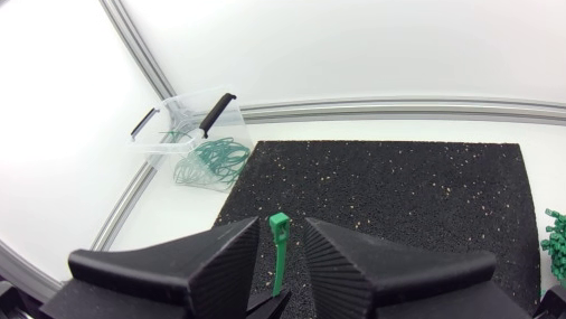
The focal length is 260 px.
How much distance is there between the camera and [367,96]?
56.5 cm

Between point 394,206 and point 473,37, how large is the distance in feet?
1.218

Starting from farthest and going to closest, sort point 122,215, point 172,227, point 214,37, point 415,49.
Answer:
point 122,215 > point 214,37 > point 172,227 > point 415,49

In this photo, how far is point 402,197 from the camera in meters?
0.389

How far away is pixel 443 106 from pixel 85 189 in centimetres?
92.4

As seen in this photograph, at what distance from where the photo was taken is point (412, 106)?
1.621 ft

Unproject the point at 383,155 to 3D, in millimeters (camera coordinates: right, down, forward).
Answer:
(192, -8, 463)

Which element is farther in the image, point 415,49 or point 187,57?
point 187,57

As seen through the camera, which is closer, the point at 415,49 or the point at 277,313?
the point at 277,313

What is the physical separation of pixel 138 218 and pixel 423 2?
2.784ft

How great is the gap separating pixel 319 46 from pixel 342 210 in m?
0.351

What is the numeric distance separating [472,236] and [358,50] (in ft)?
1.380

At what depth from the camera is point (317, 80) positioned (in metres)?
0.590

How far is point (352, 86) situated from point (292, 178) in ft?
0.860

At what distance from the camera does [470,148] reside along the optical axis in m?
0.390

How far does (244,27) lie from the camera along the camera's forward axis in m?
0.537

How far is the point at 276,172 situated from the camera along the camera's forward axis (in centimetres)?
53.3

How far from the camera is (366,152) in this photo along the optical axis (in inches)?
19.01

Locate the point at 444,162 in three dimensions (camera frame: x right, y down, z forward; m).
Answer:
(0.294, 0.007, 0.397)

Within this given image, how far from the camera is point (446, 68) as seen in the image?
0.433 m

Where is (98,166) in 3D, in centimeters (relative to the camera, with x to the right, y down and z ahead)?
(-53.0, 2.1, 59.4)

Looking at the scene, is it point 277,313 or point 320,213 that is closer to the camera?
point 277,313

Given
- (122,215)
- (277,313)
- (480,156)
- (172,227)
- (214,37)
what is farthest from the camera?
(122,215)
